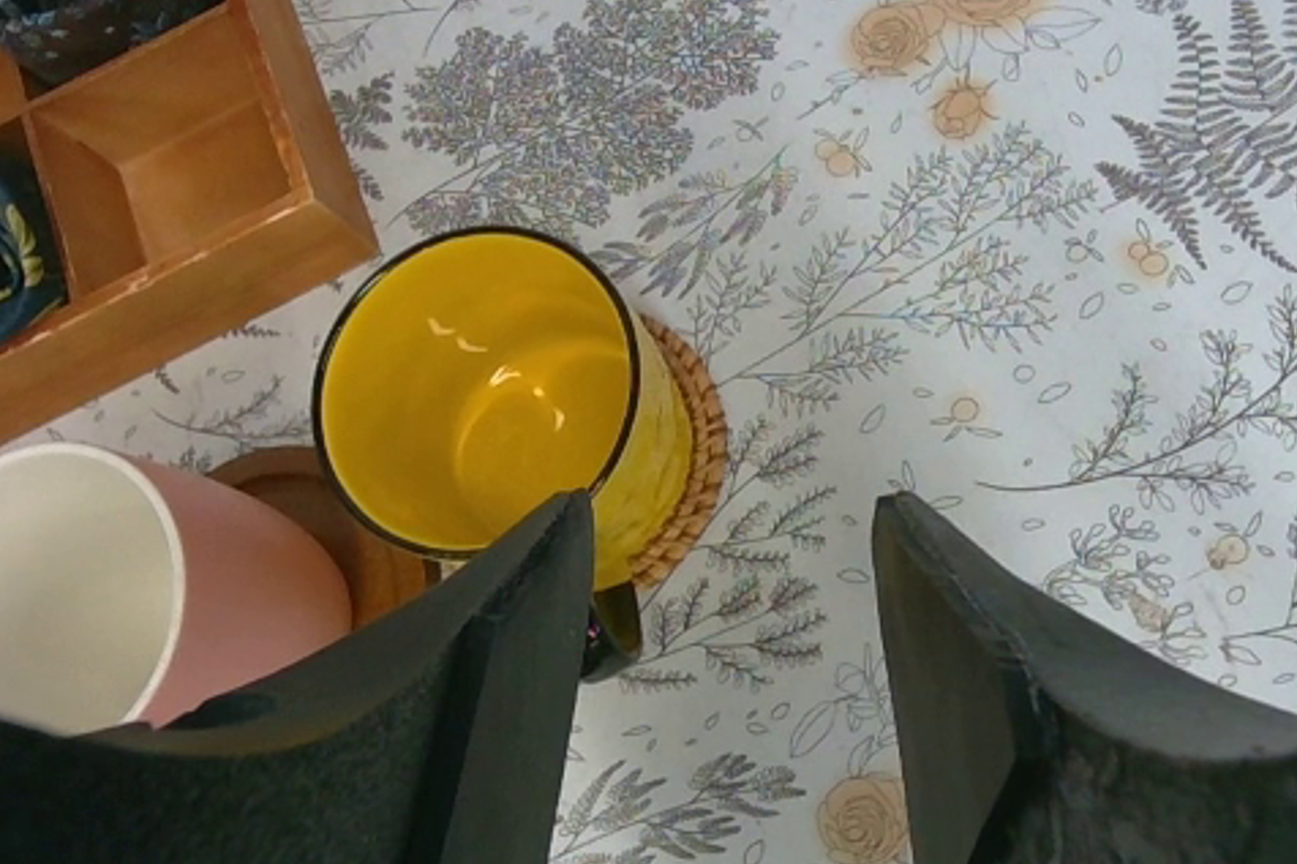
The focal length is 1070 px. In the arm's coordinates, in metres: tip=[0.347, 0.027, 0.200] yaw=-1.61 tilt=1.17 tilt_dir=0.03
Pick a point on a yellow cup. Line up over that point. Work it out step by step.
Yellow cup: pixel (470, 388)
Where the gripper would land: (842, 622)
Error right in the picture ≈ -0.117 m
Error up in the picture ≈ 0.073 m
Picture right, in the arm's axes = (cos(yaw), sin(yaw)) = (cos(-1.61), sin(-1.61)) = (-0.039, -0.999)
Picture up, in the arm's axes = (-sin(yaw), cos(yaw)) = (0.999, -0.039)
Move = error right × picture right + error up × picture up = -0.117 × (-0.039, -0.999) + 0.073 × (0.999, -0.039) = (0.077, 0.114) m
New position = tip + move = (0.347, 0.027) + (0.077, 0.114) = (0.424, 0.141) m
Distance to move = √(0.077² + 0.114²) = 0.138 m
Lined up before moving (within 0.02 m)? 0.138 ≥ 0.02, so no
